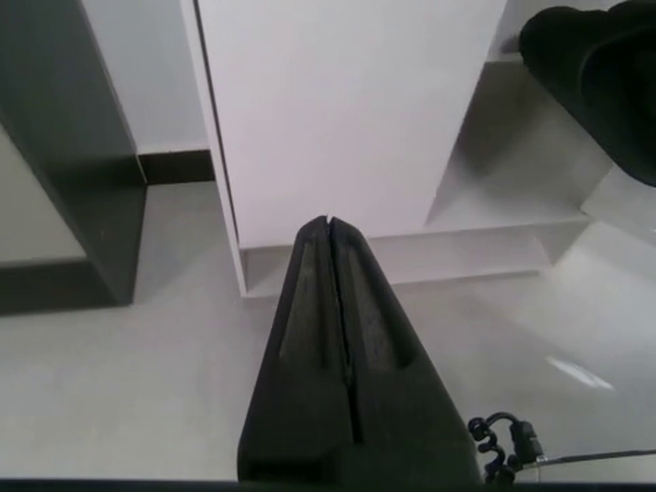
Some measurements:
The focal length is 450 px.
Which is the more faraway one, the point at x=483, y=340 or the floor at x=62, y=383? The point at x=483, y=340.
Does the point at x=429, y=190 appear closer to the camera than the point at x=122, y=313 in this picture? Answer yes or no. Yes.
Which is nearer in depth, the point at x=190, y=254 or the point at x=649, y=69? The point at x=649, y=69.
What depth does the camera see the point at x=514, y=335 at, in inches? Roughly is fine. 22 inches.
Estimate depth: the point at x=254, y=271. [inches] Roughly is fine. 22 inches.
